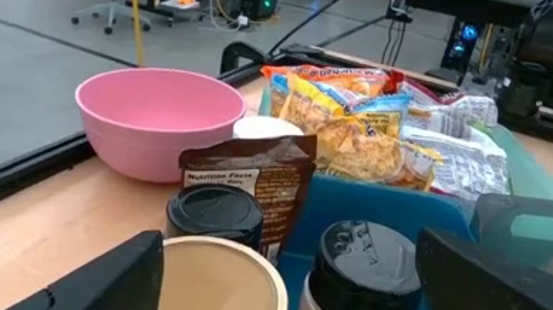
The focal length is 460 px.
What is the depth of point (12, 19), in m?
4.114
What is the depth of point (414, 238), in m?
0.332
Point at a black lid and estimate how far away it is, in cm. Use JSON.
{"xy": [364, 280], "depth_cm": 16.8}
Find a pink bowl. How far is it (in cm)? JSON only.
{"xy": [159, 113], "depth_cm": 47.5}
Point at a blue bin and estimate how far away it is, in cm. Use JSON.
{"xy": [405, 209], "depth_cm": 32.6}
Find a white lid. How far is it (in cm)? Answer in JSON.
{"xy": [250, 127], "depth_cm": 28.5}
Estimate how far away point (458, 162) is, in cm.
39.3
